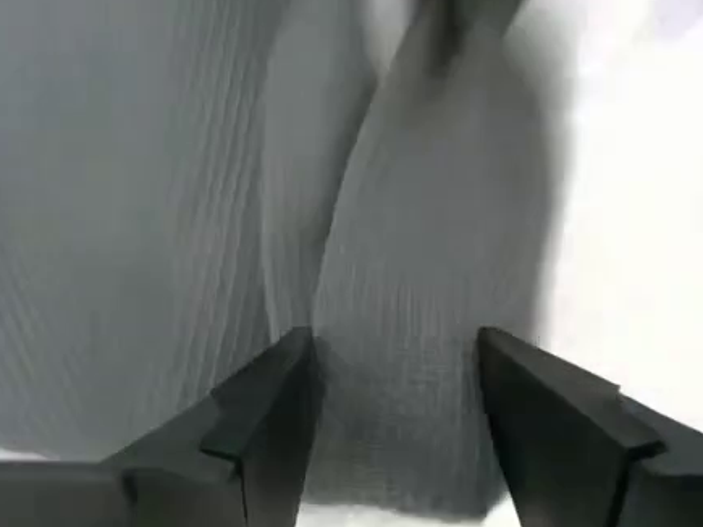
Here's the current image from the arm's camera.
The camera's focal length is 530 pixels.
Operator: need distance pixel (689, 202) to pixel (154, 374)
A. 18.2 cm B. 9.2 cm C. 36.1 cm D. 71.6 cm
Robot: A
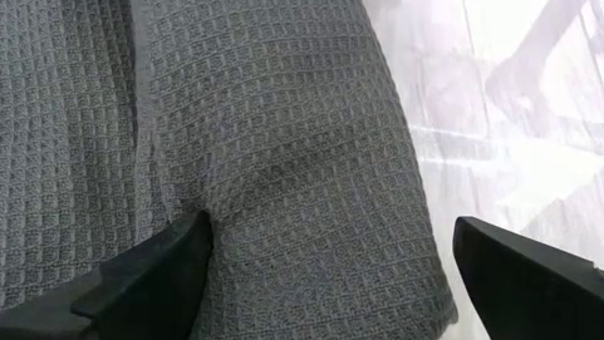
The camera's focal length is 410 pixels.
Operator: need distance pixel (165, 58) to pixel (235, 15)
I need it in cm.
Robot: 2.3 cm
